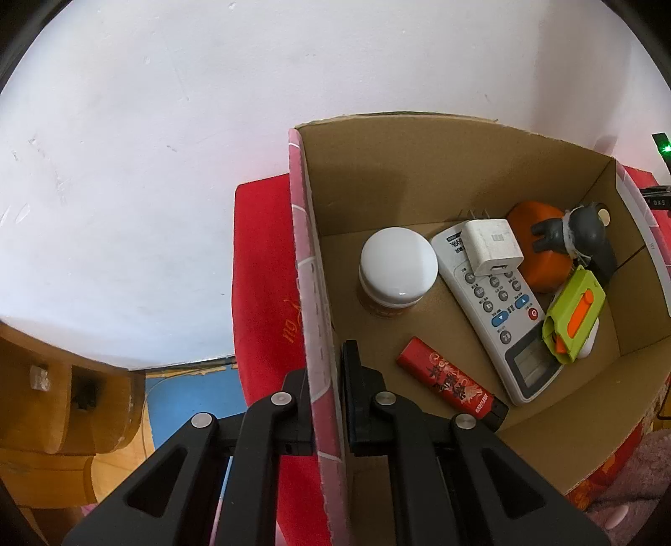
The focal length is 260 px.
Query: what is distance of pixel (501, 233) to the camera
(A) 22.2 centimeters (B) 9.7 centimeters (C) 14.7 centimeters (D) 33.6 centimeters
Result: (C) 14.7 centimeters
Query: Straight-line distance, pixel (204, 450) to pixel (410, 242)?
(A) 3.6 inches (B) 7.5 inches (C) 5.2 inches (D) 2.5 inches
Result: (C) 5.2 inches
